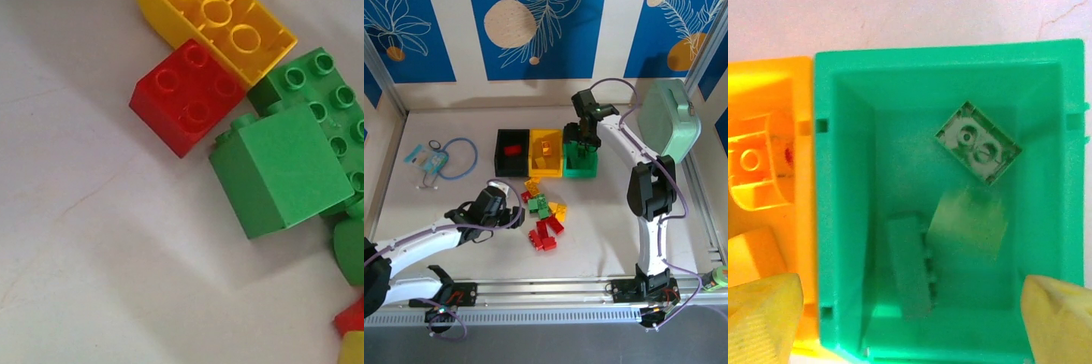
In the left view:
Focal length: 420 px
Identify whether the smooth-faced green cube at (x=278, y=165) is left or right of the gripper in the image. right
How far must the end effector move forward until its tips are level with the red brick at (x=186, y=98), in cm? about 9.0 cm
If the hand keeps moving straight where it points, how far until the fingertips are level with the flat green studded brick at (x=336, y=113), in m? about 0.101 m
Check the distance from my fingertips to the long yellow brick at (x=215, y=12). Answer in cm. about 13.8 cm
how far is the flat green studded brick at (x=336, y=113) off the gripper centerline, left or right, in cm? 7.2 cm right
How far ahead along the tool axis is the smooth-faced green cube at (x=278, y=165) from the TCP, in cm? about 6.9 cm
